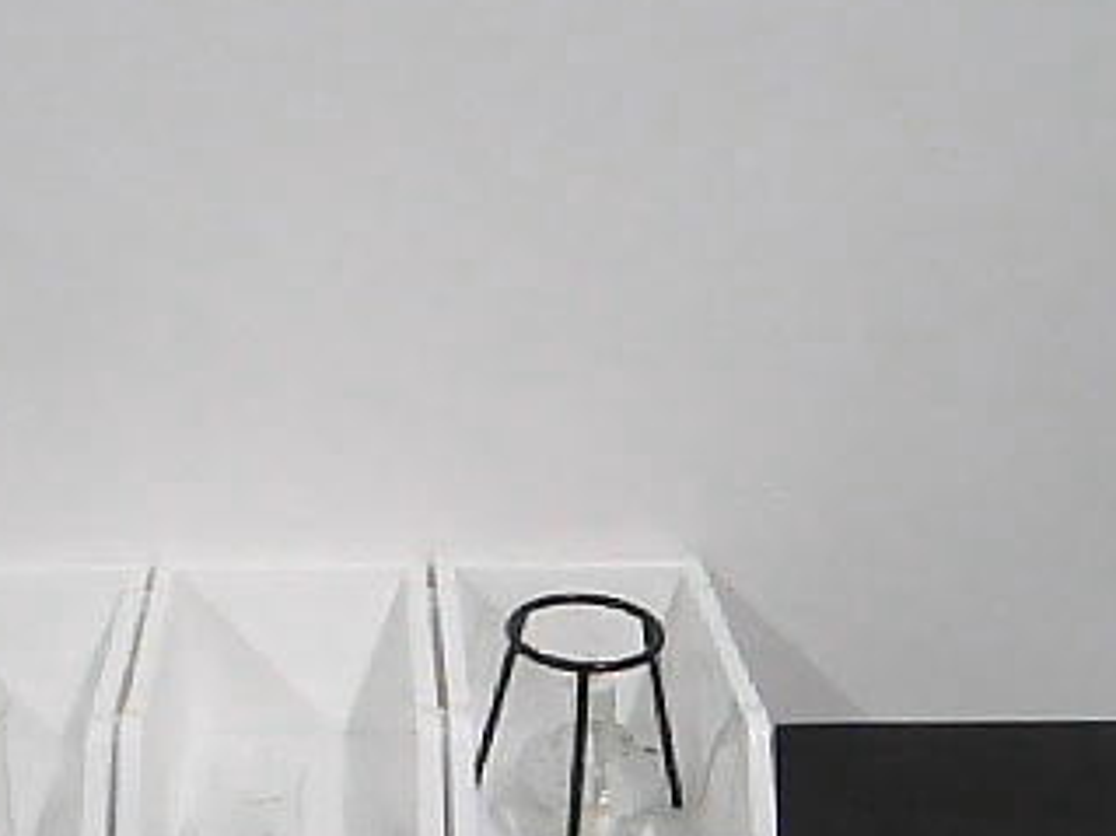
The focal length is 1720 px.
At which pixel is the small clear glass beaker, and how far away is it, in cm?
(257, 823), 92.2 cm
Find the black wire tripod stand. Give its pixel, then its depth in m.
(516, 627), 0.988 m
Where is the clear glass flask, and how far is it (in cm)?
(624, 792), 91.7 cm
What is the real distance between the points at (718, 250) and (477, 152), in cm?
14.0
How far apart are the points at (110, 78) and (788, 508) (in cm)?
43.9
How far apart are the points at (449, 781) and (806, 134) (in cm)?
38.9
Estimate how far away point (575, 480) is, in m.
0.971
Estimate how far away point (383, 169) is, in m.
0.899
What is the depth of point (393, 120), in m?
0.889
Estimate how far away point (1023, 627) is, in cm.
102.3
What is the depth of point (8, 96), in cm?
87.9
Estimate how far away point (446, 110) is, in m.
0.885
